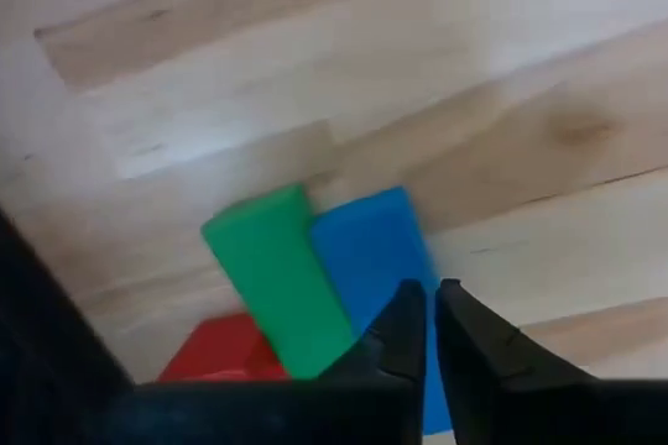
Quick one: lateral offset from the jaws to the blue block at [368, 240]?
Maybe 0.018 m to the left.
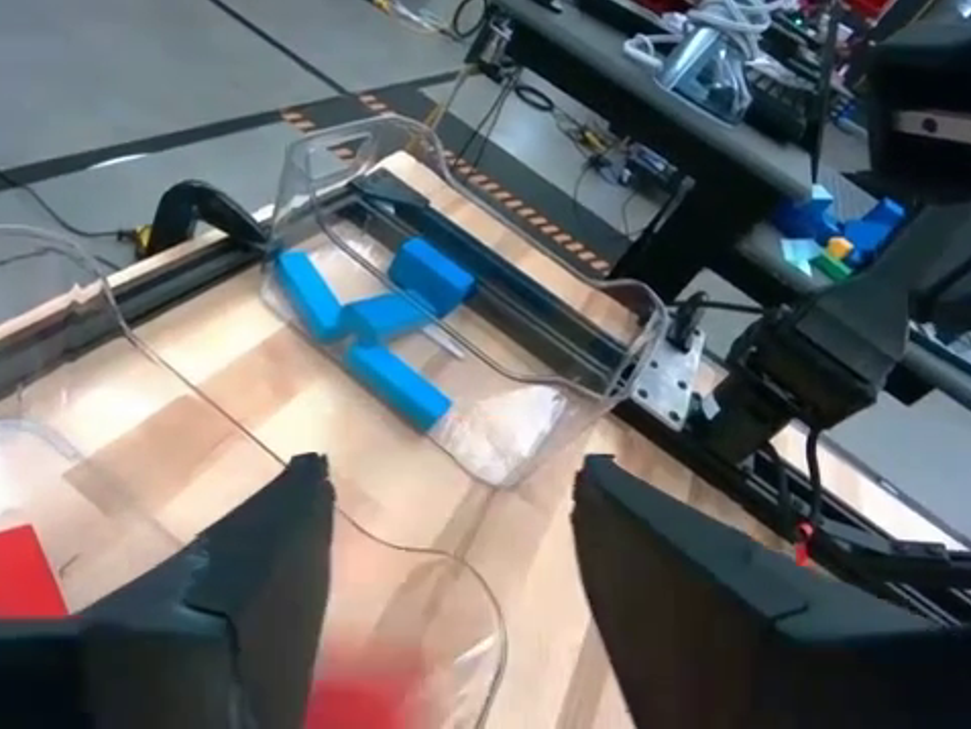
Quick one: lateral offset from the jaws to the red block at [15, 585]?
Maybe 0.158 m to the left.
